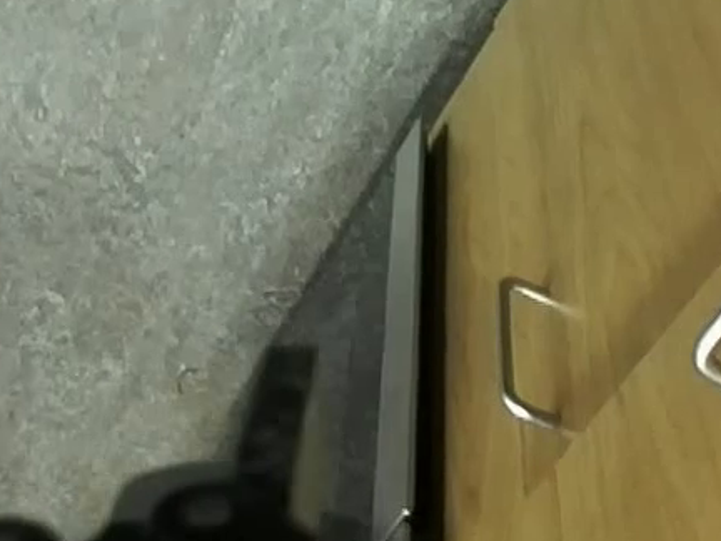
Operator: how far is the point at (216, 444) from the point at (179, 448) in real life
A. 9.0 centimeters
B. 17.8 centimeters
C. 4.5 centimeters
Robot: C
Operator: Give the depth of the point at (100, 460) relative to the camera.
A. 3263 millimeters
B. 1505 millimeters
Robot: B
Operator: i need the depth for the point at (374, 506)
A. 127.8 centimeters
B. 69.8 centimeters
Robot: B
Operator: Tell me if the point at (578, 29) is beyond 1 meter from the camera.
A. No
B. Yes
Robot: A
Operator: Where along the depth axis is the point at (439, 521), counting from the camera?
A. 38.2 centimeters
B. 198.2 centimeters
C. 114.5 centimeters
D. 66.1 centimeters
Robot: D
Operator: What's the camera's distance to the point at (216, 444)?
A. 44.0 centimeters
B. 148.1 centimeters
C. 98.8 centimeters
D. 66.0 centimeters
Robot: B
